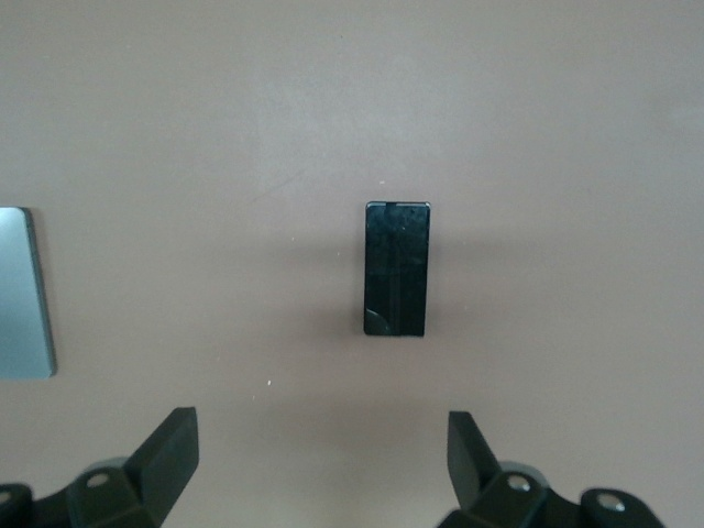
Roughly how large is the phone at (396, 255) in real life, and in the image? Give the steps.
Physical size ~ 15.2 cm
Endpoints: (395, 334), (398, 202)
Size in the image = sqrt((398 - 395)**2 + (334 - 202)**2) = 132 px
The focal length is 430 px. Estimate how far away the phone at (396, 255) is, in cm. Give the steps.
Distance = focal length * physical size / size in the image = 430 * 15.2 / 132 = 49.5 cm
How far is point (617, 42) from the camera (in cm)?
43.7
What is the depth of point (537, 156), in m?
0.462
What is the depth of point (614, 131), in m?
0.455
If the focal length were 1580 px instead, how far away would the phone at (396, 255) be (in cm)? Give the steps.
Distance = focal length * physical size / size in the image = 1580 * 15.2 / 132 = 181.9 cm
